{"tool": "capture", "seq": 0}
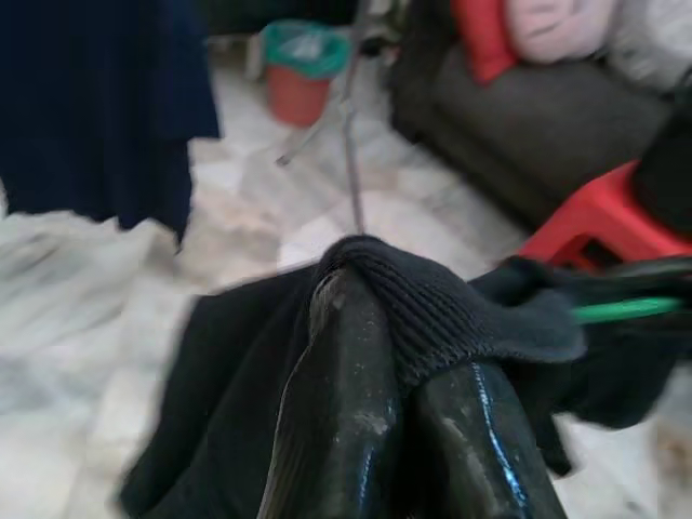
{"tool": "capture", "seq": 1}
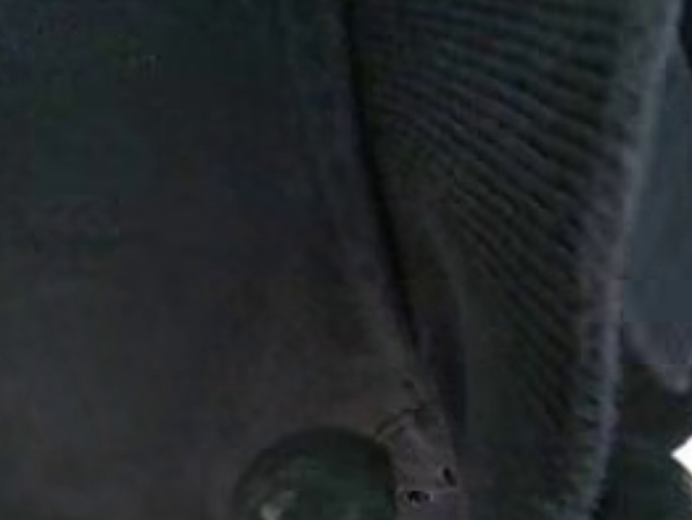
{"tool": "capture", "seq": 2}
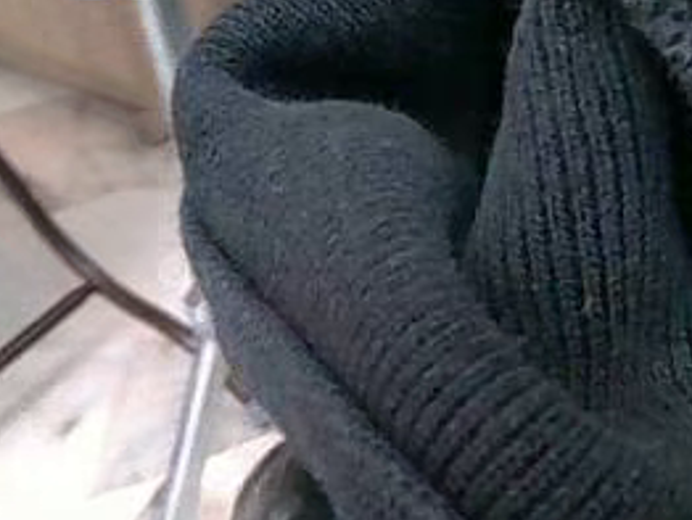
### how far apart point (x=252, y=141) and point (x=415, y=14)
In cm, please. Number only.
1.7

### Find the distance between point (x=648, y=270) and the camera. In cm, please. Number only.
7.0

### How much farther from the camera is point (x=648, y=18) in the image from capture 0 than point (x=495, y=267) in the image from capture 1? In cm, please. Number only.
99.0

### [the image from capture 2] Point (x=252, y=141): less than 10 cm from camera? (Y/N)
Y

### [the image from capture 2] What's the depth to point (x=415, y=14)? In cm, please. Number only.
9.0

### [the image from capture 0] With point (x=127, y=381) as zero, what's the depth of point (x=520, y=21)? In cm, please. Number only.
30.4

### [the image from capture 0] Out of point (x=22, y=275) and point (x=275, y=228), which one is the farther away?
point (x=275, y=228)

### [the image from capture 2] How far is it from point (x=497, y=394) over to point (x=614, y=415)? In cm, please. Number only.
0.9

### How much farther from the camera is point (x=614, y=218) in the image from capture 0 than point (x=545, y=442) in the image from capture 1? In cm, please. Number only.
80.2

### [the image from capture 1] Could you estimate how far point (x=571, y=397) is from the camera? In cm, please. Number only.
6.3

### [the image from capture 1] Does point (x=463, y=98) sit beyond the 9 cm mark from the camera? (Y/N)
N

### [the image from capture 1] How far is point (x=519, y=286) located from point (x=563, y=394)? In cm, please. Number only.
0.7

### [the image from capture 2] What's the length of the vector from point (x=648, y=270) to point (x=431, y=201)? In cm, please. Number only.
1.6

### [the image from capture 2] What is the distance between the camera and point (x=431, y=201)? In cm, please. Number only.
7.5

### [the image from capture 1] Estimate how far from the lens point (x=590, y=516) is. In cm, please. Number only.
6.8

